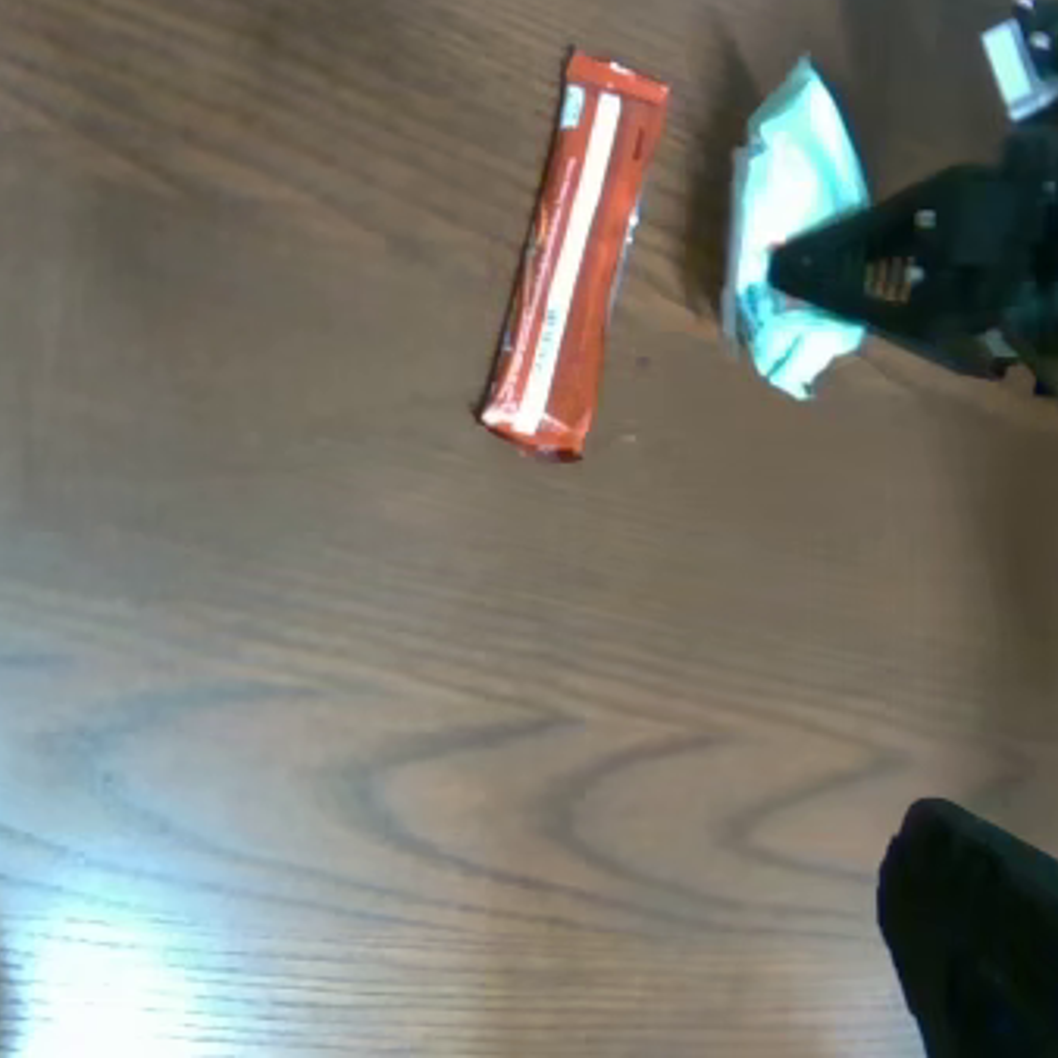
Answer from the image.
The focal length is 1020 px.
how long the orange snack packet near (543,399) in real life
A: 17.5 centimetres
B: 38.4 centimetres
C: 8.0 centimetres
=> A
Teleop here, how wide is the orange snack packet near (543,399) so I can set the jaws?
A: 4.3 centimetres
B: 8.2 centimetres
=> A
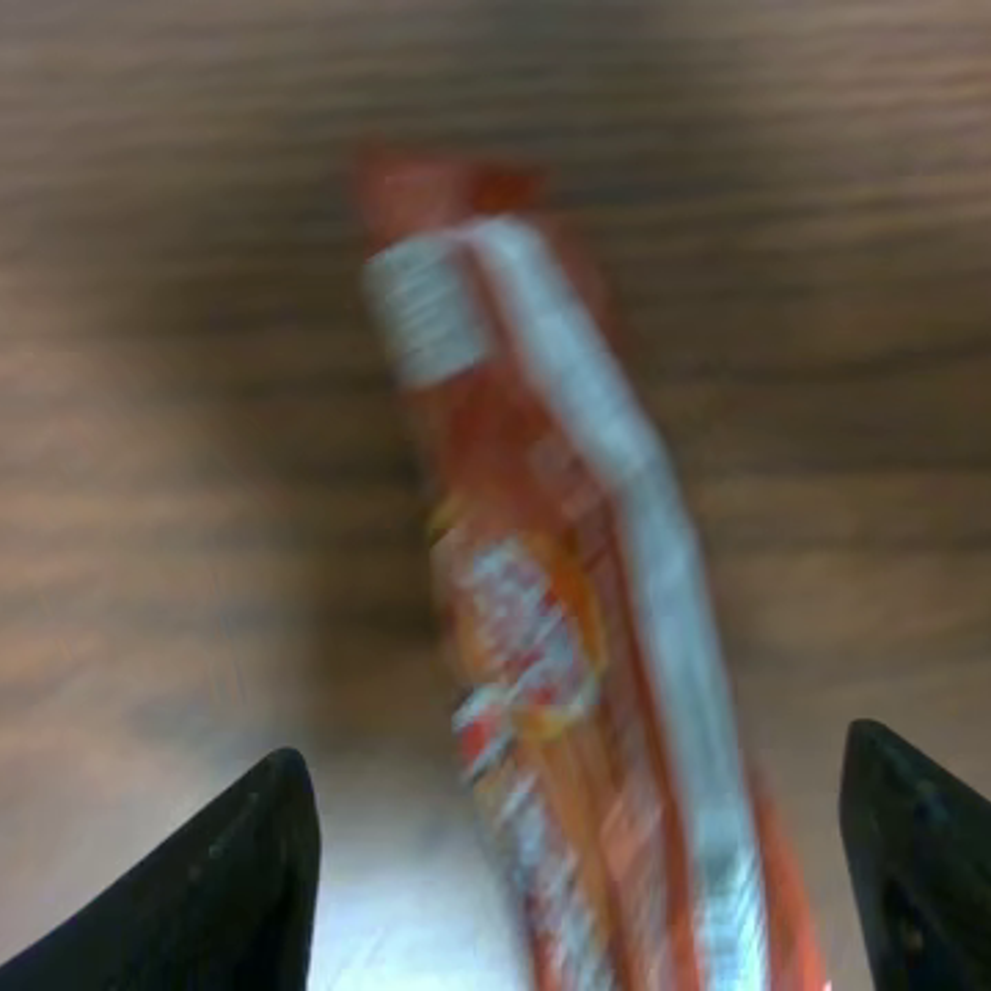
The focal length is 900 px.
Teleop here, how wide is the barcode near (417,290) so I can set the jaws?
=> 1.8 centimetres
